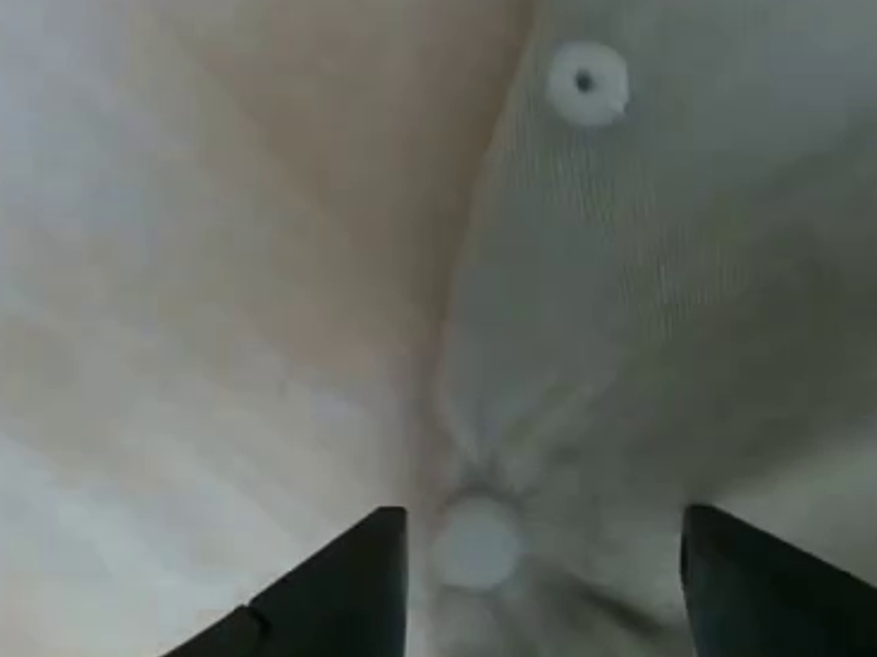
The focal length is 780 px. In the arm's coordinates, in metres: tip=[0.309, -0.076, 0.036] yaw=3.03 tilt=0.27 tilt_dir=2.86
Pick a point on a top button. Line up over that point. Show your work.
Top button: at (589, 68)
Where the gripper would land: (467, 418)
Gap right in the image ≈ 0.019 m
Gap up in the image ≈ 0.061 m
Image right, in the arm's axes = (cos(yaw), sin(yaw)) = (cos(3.03), sin(3.03)) = (-0.994, 0.111)
Image up, in the arm's axes = (-sin(yaw), cos(yaw)) = (-0.111, -0.994)
Move = gap right × image right + gap up × image up = 0.019 × (-0.994, 0.111) + 0.061 × (-0.111, -0.994) = (-0.026, -0.059) m
Target = tip + move = (0.309, -0.076) + (-0.026, -0.059) = (0.283, -0.135) m
Distance to move = √((-0.026)² + (-0.059)²) = 0.064 m
Lined up to begin with (within 0.02 m)? 0.064 ≥ 0.02, so no
